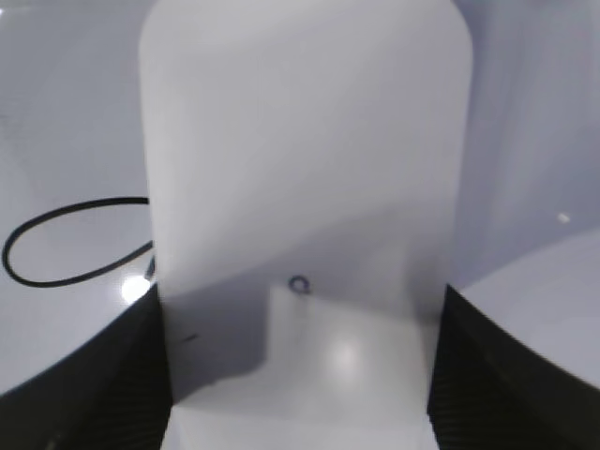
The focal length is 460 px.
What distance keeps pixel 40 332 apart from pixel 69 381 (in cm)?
9.5

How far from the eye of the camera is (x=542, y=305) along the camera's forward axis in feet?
0.466

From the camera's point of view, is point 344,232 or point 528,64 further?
point 528,64

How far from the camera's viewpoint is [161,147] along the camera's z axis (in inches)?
3.45

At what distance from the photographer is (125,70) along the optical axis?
11.9 centimetres

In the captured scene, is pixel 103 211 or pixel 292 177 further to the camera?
pixel 103 211

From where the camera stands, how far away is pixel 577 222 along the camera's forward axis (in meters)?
0.131

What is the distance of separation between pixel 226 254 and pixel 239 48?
0.039 m

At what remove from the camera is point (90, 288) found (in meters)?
0.145

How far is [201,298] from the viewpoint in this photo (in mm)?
97

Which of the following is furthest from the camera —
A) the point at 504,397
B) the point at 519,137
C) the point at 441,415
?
the point at 519,137

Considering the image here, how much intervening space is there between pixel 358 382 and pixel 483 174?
0.065 m

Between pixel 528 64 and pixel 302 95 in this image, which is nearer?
pixel 302 95

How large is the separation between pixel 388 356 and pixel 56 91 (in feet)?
0.350

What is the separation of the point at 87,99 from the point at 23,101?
1.7 cm

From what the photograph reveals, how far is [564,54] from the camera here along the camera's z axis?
0.373 ft

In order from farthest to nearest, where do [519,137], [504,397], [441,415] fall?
[519,137] > [441,415] > [504,397]

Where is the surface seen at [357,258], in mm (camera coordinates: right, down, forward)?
(11, 10, 92)

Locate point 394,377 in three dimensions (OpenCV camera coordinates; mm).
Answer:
(20, 37, 102)

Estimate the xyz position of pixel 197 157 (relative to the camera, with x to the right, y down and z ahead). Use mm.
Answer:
(-20, -10, 87)

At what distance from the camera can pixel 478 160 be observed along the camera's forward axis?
4.92 inches

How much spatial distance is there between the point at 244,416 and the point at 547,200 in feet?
0.322

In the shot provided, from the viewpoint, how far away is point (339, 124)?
0.278 ft
